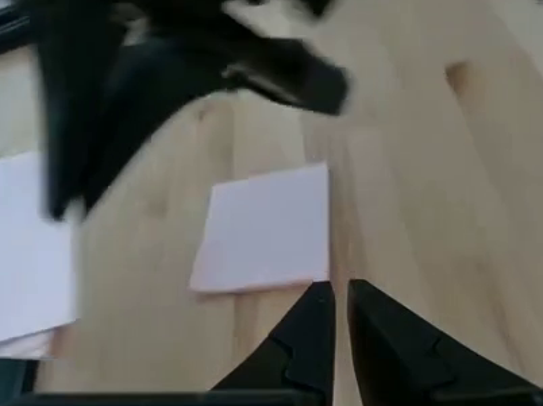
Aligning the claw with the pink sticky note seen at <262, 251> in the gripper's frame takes 1.1 in left and 1.6 in down.
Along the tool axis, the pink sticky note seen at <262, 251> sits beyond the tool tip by 4.6 in.
